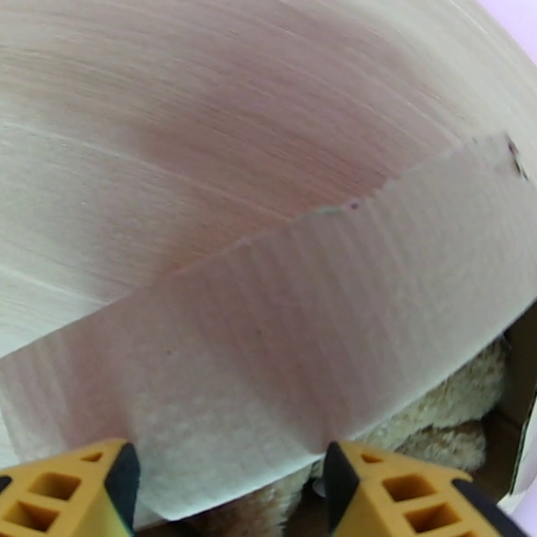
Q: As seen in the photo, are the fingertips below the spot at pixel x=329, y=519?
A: No.
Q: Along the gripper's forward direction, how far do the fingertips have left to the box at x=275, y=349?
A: It's 0.9 inches.
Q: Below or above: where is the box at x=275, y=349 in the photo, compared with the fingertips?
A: In the photo, the box at x=275, y=349 is above the fingertips.
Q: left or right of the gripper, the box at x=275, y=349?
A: Right, no doubt.
